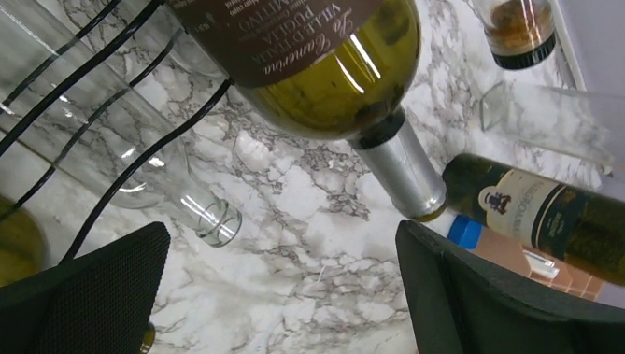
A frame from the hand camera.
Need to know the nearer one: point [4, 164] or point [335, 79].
point [335, 79]
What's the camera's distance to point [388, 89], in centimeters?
14.3 cm
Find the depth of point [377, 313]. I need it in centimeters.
50.2 cm
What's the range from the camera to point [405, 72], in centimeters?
14.5 cm
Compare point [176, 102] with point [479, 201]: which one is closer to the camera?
point [176, 102]
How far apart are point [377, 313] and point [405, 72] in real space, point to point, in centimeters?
41.5 cm
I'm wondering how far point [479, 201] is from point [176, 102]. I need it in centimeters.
33.1 cm
